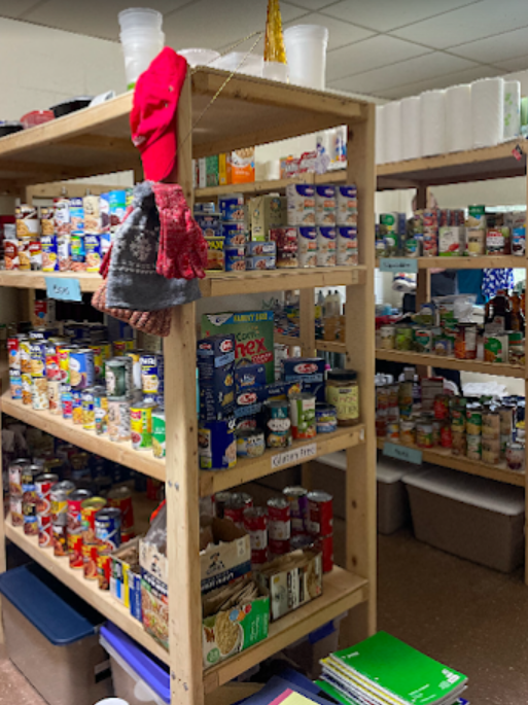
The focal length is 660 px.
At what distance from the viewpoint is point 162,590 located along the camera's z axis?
1.65 meters

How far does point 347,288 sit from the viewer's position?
6.37ft

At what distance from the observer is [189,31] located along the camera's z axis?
14.0ft

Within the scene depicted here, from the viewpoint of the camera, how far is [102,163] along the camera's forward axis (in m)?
2.66

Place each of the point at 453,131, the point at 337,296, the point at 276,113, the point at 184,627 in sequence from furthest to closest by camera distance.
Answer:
the point at 337,296
the point at 453,131
the point at 276,113
the point at 184,627

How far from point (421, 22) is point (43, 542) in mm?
3885

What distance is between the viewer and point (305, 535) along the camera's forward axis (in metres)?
2.08

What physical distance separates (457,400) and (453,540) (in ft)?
2.26

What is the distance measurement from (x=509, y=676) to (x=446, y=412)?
138cm

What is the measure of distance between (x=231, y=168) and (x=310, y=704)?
2949mm

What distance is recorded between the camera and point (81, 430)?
196cm

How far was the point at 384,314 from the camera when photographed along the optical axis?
15.6 feet

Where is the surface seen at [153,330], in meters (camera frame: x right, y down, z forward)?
(-0.24, -0.05, 1.44)

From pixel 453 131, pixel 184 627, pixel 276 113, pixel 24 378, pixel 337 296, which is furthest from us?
pixel 337 296

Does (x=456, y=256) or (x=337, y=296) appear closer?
(x=456, y=256)

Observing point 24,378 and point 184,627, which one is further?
point 24,378

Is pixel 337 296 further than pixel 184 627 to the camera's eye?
Yes

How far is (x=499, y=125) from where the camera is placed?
116 inches

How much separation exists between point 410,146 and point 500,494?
176cm

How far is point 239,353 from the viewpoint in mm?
1843

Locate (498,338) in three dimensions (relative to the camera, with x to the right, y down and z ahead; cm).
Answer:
(110, -7, 308)

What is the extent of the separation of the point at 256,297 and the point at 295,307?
6.22 feet

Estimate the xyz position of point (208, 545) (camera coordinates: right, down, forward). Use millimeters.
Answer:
(-147, 513, 1740)
